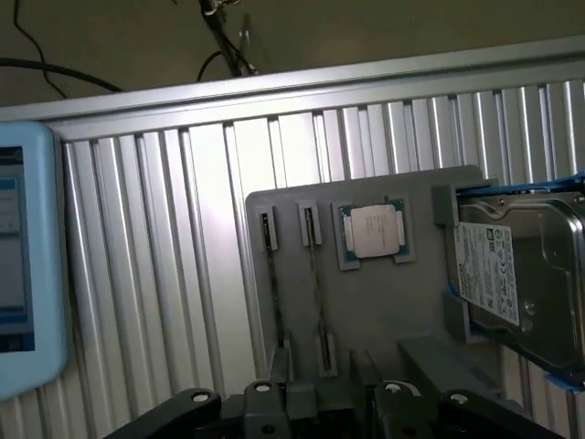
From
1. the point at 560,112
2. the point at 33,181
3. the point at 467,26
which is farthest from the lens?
the point at 467,26

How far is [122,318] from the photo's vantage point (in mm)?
322

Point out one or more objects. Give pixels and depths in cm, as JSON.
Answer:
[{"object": "ram", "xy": [317, 284], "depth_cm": 31.1}, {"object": "counter", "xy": [165, 275], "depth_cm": 32.2}, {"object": "tray", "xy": [384, 312], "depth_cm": 31.5}]

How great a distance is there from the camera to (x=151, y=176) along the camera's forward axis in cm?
31.8

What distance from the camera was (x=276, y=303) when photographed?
312 mm

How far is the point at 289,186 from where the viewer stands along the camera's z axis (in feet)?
1.043

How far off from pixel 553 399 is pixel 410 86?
315 mm

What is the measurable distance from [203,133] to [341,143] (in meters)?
0.122

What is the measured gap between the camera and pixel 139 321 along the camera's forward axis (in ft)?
1.059

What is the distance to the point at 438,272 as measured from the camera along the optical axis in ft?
1.030

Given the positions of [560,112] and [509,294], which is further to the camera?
[560,112]

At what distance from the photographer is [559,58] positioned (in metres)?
0.317

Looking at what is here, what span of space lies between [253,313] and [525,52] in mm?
333

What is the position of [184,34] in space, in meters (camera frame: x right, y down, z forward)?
(-0.351, -0.618, 1.164)

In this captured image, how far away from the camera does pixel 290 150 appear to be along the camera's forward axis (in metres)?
0.318

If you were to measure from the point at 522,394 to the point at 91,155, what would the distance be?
44.8cm

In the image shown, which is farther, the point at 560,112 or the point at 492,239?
the point at 560,112

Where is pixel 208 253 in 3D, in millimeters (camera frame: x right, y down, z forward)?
(-74, 27, 321)
